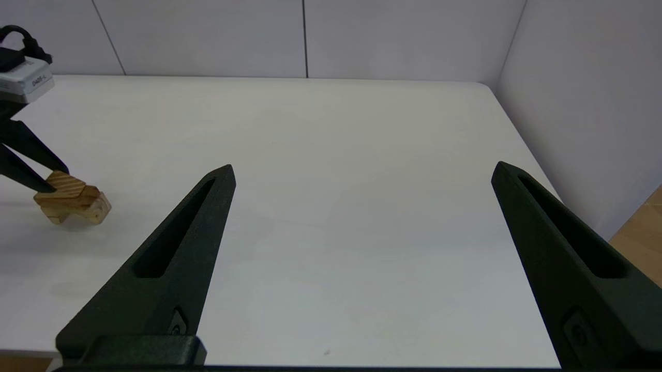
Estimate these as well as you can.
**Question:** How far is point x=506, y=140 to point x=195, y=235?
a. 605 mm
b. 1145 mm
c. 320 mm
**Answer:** a

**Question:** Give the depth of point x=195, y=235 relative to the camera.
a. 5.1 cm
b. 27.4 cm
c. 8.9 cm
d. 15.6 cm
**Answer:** c

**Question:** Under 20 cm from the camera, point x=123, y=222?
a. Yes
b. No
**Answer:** b

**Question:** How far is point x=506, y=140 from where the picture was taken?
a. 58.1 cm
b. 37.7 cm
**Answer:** a

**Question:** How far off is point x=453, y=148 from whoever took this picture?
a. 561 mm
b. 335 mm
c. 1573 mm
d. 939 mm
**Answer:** a

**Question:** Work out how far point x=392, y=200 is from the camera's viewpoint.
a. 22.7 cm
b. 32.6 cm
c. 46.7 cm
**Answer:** c

